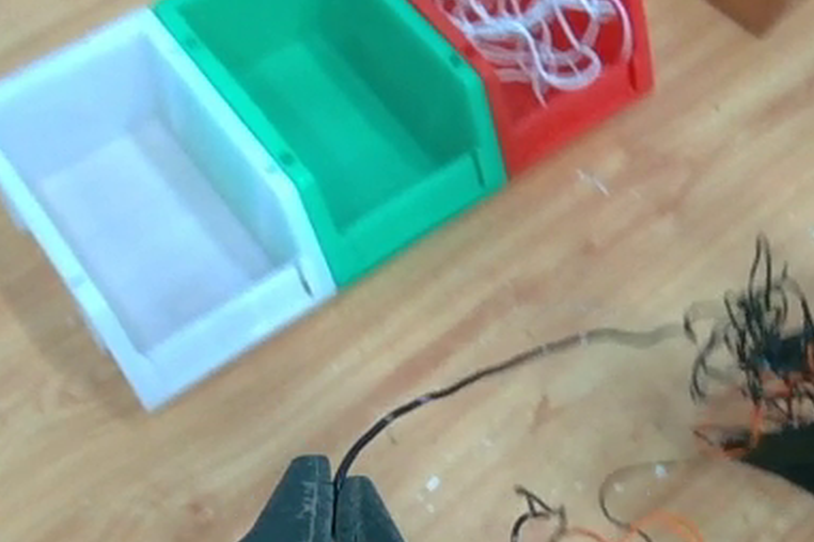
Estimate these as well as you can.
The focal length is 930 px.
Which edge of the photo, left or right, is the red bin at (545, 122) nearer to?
right
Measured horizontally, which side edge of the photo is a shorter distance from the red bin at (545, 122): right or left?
right
